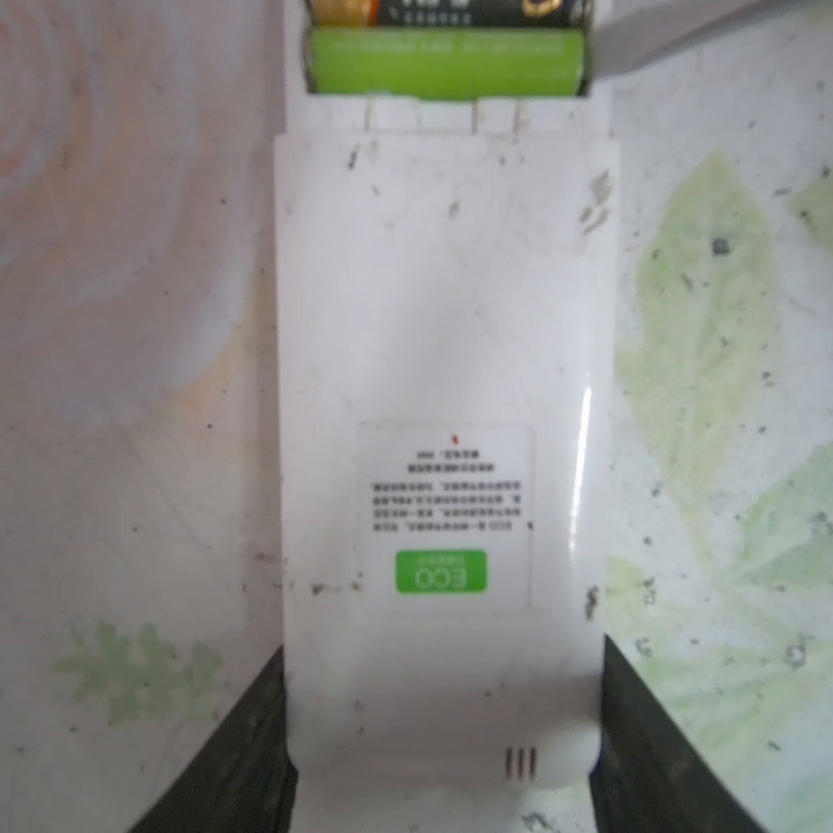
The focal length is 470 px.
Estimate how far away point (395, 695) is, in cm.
8.4
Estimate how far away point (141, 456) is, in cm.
9.3
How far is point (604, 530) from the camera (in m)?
0.083
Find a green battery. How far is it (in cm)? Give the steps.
Position in the image: (440, 64)
Endpoints: (309, 63), (584, 65)
Span in the image = √((584 − 309)² + (65 − 63)²) = 275 px
Real span ≈ 4.7 cm
Distance = focal length × real span ÷ span in the image = 470 × 4.7 ÷ 275 = 8.0 cm
